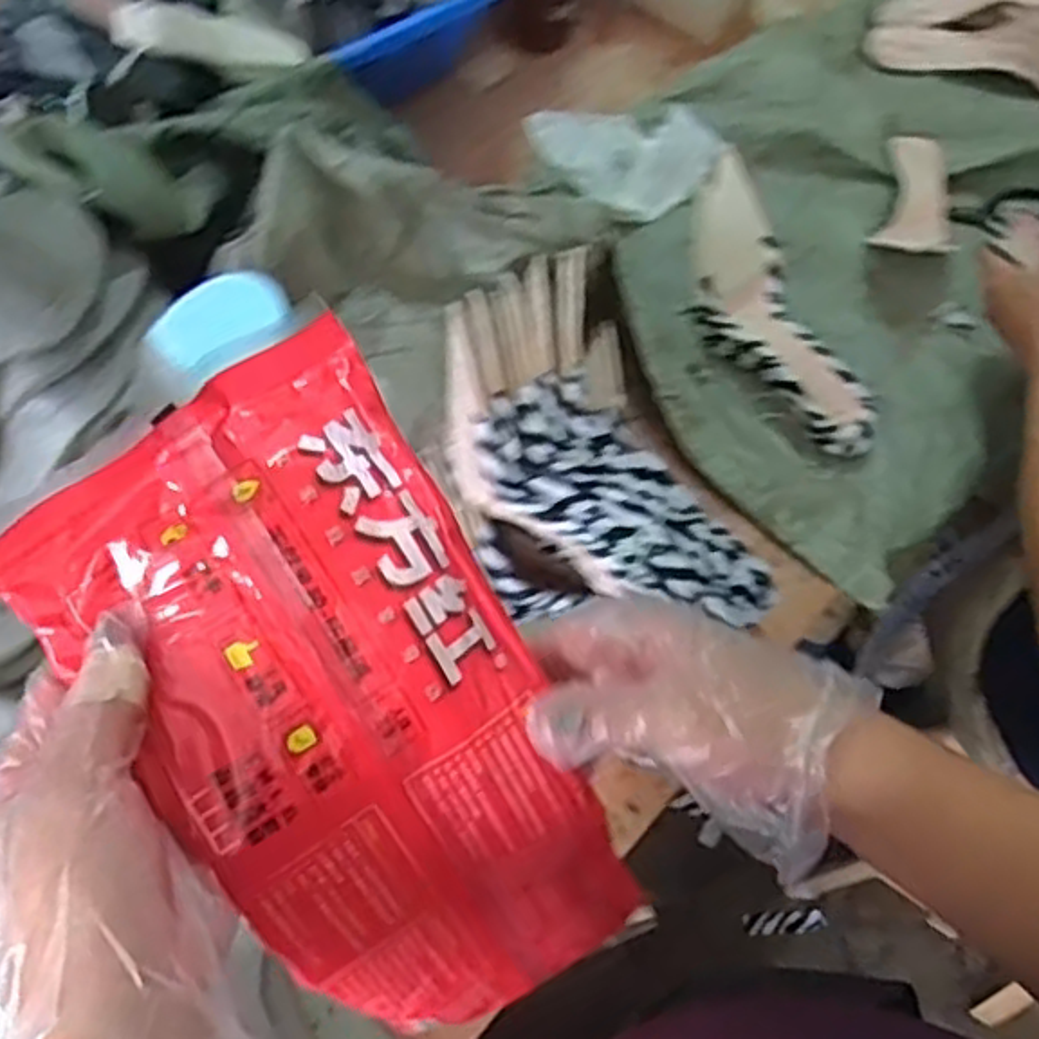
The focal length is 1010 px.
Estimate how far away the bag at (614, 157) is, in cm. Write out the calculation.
Opposite edges: (536, 158), (728, 148)
Real size ~ 19.0 cm
Apparent size = sqrt((728 - 536)**2 + (158 - 148)**2) = 192 px
Distance from the camera = focal length * real size / apparent size = 1010 * 19.0 / 192 = 99.9 cm
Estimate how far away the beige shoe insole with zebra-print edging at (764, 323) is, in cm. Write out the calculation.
Opposite edges: (706, 176), (859, 457)
Real size ~ 28.2 cm
Apparent size = sqrt((859 - 706)**2 + (457 - 176)**2) = 320 px
Distance from the camera = focal length * real size / apparent size = 1010 * 28.2 / 320 = 89.0 cm
